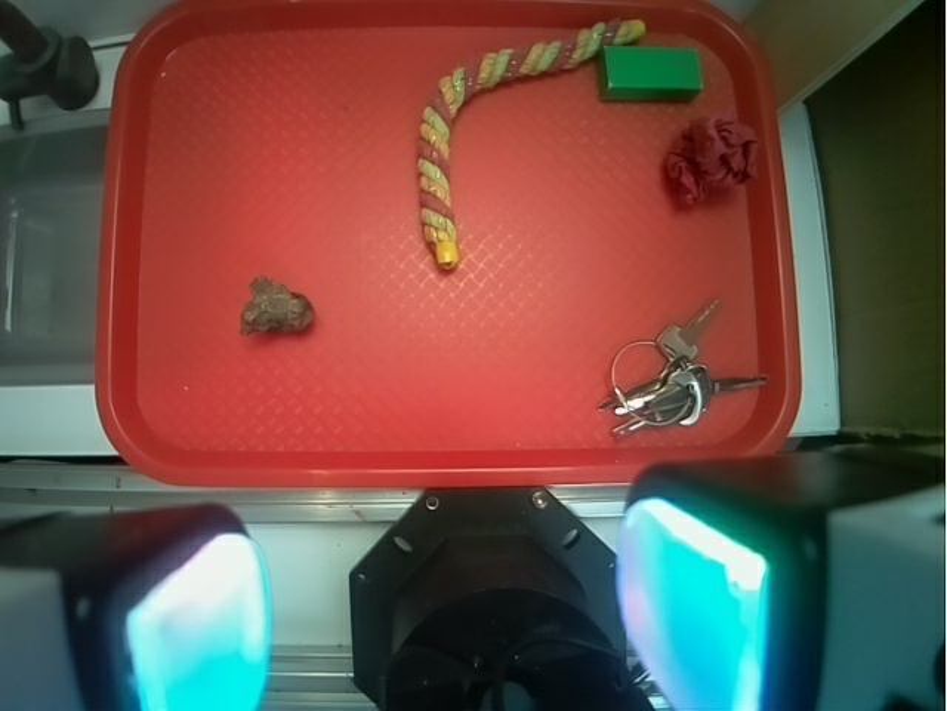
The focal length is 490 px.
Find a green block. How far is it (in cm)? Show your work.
Position in the image: (648, 73)
Edges: (651, 46), (651, 99)
Apparent size = 99 − 46 = 53 px
True size ≈ 3.3 cm
Depth = focal length × true size ÷ apparent size = 490 × 3.3 ÷ 53 = 30.5 cm
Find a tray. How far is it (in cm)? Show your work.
Position in the image: (268, 178)
Edges: (102, 242), (789, 242)
Apparent size = 789 − 102 = 687 px
True size ≈ 40.5 cm
Depth = focal length × true size ÷ apparent size = 490 × 40.5 ÷ 687 = 28.9 cm
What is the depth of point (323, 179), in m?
0.291
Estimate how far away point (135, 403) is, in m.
0.279
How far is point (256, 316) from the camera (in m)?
0.270
